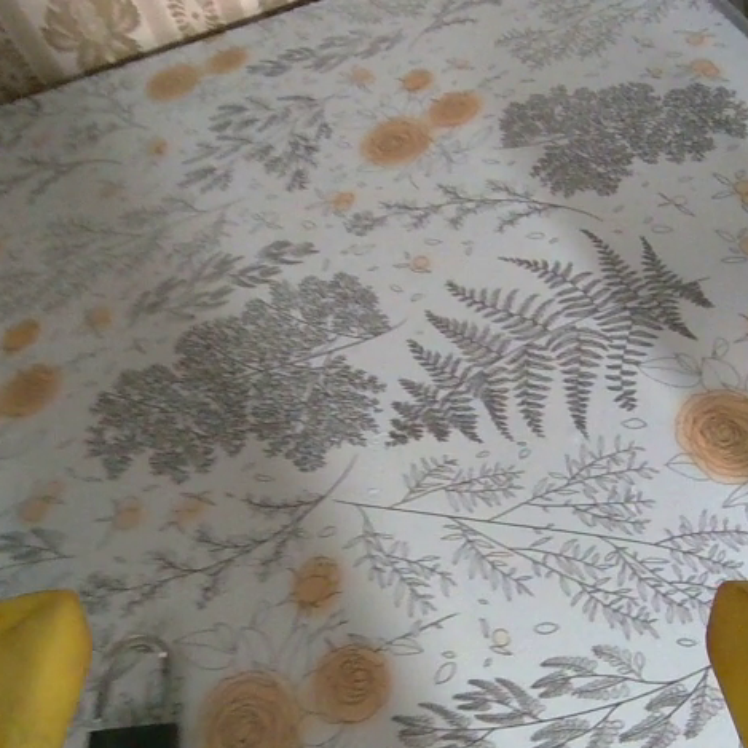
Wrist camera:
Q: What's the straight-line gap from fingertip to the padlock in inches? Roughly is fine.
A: 7 in
